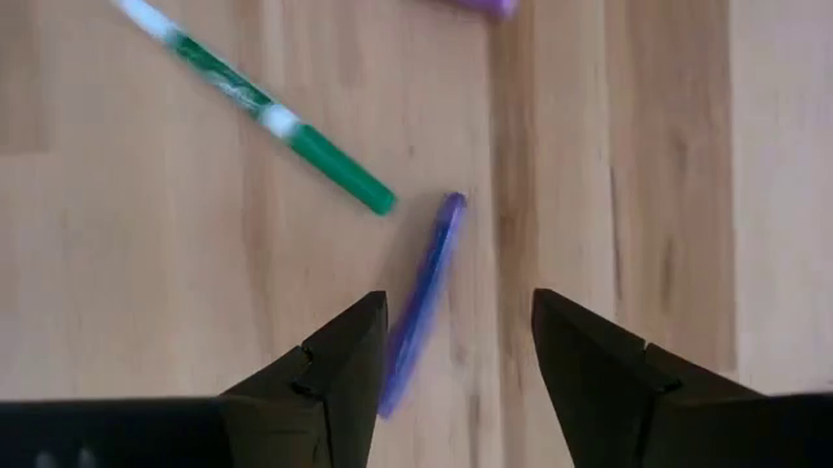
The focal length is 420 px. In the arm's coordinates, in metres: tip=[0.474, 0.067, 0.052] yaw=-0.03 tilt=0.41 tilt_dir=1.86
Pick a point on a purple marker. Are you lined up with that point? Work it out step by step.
Purple marker: at (409, 333)
Spot straight below the gripper: (472, 286)
Gap right in the image ≈ -0.023 m
Gap up in the image ≈ -0.019 m
Image right, in the arm's axes = (cos(yaw), sin(yaw)) = (cos(-0.03), sin(-0.03)) = (1.000, -0.030)
Image up, in the arm's axes = (-sin(yaw), cos(yaw)) = (0.030, 1.000)
Move = gap right · image right + gap up · image up = -0.023 · (1.000, -0.030) + (-0.019) · (0.030, 1.000) = (-0.024, -0.018) m
New position = tip + move = (0.474, 0.067) + (-0.024, -0.018) = (0.450, 0.049) m
Distance to move = √((-0.024)² + (-0.018)²) = 0.030 m
Lined up (within 0.02 m)? 0.030 ≥ 0.02, so no
